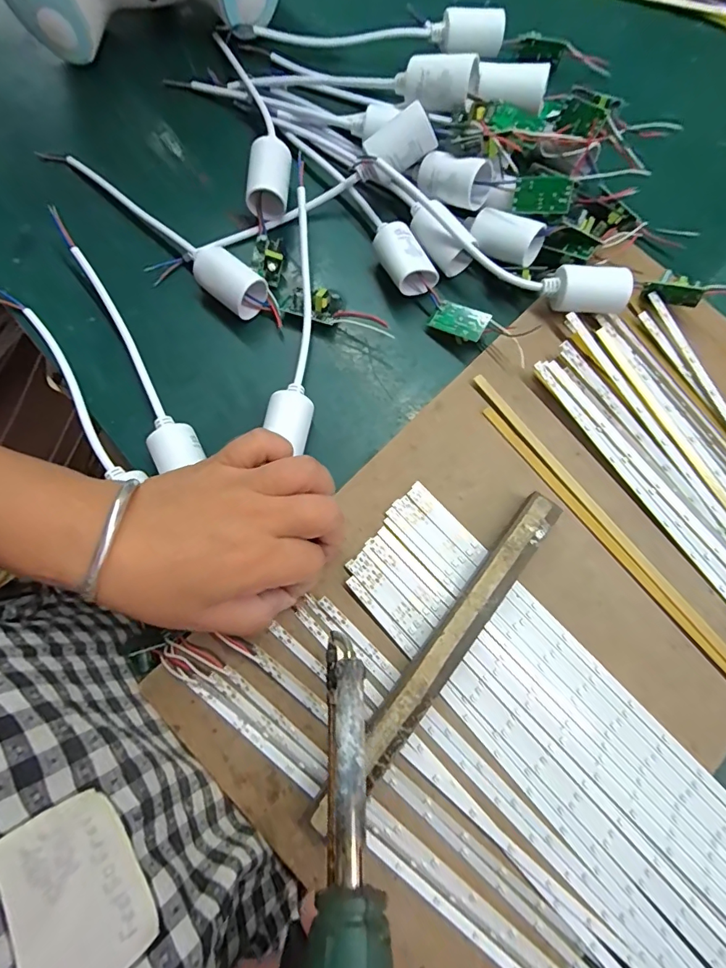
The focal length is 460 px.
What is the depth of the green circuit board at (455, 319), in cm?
30.2
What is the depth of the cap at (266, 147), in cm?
32.6
